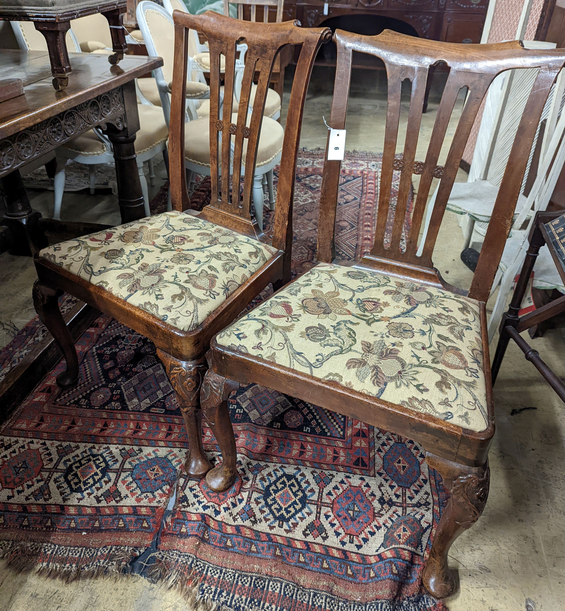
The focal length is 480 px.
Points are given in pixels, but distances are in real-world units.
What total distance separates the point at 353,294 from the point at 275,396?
24.1 inches

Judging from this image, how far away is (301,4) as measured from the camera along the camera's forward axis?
4.75m

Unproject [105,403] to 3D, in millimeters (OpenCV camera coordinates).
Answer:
(-605, 336, 1642)

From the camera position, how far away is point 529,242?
5.08 feet

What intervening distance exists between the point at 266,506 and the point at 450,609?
52 cm

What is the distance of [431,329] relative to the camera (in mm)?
1133

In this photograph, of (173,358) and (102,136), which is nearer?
(173,358)

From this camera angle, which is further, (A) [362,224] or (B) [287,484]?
(A) [362,224]

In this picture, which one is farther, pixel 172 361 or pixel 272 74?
pixel 272 74

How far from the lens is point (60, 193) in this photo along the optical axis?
238 centimetres

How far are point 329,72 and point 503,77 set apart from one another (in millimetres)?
4035

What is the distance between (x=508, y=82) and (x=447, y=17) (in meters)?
2.84

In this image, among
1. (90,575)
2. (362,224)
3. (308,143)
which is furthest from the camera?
(308,143)

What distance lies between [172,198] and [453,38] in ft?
13.9

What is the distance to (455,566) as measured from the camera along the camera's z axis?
1.23 meters

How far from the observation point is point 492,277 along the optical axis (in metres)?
1.27

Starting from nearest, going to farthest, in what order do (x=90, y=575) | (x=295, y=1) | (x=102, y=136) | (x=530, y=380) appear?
1. (x=90, y=575)
2. (x=530, y=380)
3. (x=102, y=136)
4. (x=295, y=1)

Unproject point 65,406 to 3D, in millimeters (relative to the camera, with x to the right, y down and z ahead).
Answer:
(-734, 343, 1625)

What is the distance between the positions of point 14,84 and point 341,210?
6.27 feet

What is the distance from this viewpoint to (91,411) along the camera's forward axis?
63.5 inches

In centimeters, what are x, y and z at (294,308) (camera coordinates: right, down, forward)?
(3, 1, 119)

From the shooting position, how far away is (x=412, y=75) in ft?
3.95

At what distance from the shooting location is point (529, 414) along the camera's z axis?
1667 millimetres
